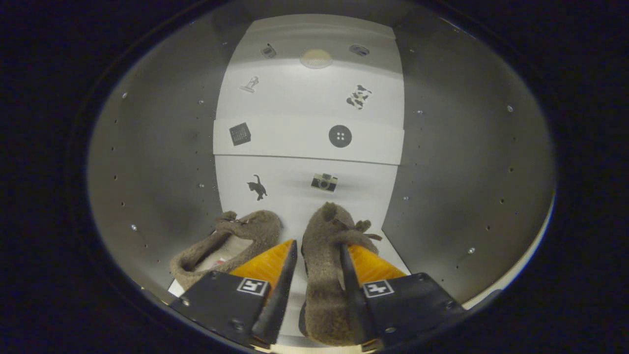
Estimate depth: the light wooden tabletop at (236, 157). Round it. This image doesn't seem to have a light wooden tabletop in it.
Give the pixel coordinates of the cat. (257, 187)
Range to the button at (340, 136)? Roughly is fine. That's 245 mm.
